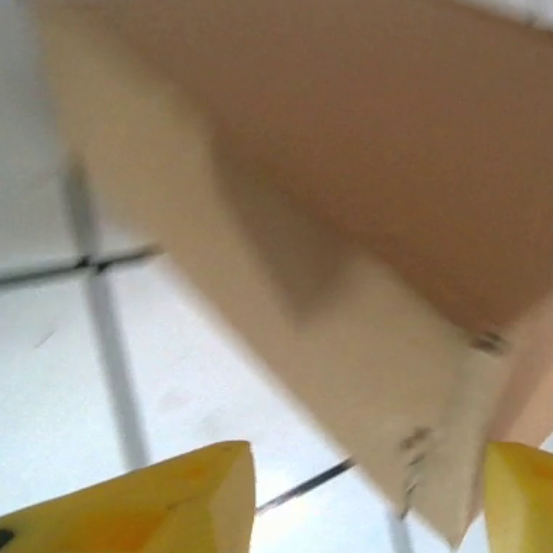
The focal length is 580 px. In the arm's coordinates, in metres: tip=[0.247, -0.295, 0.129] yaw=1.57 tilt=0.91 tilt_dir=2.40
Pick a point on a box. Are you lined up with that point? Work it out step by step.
Box: pixel (448, 168)
Spot straight below the gripper: (115, 411)
Offset right in the picture ≈ 0.023 m
Offset up in the picture ≈ 0.055 m
Picture right, in the arm's axes = (cos(yaw), sin(yaw)) = (cos(1.57), sin(1.57)) = (0.001, 1.000)
Picture up, in the arm's axes = (-sin(yaw), cos(yaw)) = (-1.000, 0.001)
Move = offset right * picture right + offset up * picture up = 0.023 * (0.001, 1.000) + 0.055 * (-1.000, 0.001) = (-0.055, 0.023) m
Target = tip + move = (0.247, -0.295) + (-0.055, 0.023) = (0.192, -0.272) m
Length of the move = sqrt((-0.055)^2 + 0.023^2) = 0.060 m
Lined up (within 0.02 m)? 0.060 >= 0.02, so no
